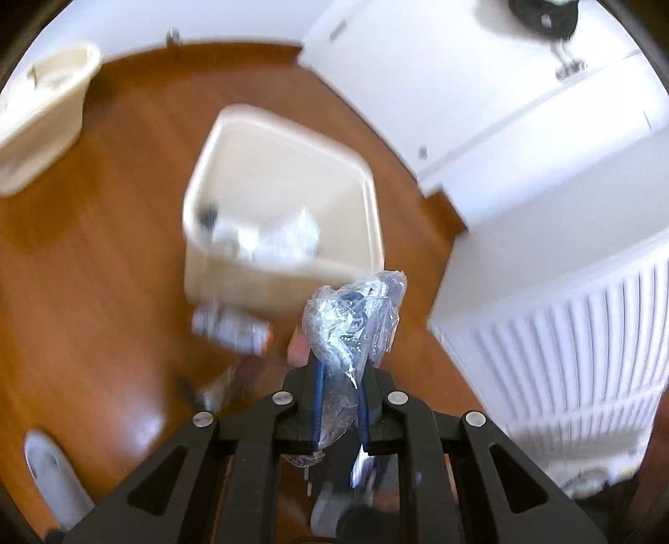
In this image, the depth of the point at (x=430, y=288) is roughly 91.9 centimetres.
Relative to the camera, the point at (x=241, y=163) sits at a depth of 37.3 centimetres.
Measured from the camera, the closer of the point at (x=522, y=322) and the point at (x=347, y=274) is the point at (x=347, y=274).
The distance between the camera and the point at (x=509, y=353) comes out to 66.3 centimetres.
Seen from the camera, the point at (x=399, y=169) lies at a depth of 110.8 centimetres.
